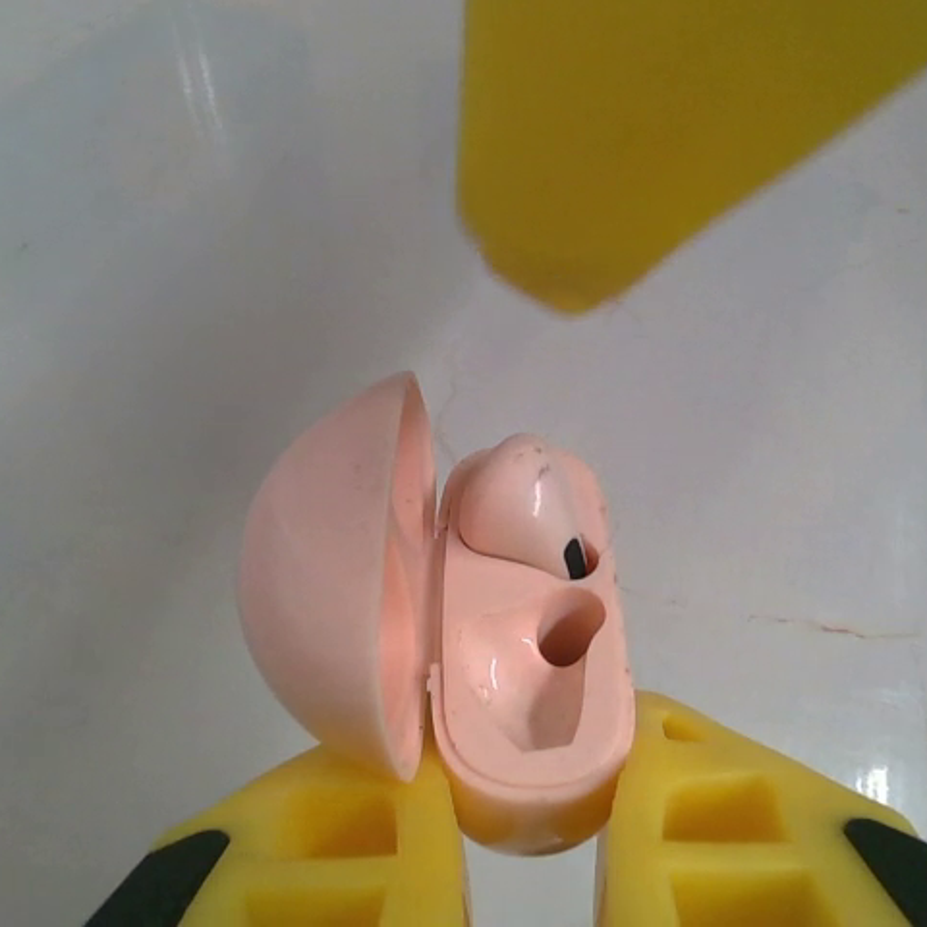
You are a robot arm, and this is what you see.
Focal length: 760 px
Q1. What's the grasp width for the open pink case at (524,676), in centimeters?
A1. about 4.1 centimeters

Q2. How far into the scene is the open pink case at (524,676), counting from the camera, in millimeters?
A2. about 78 millimeters

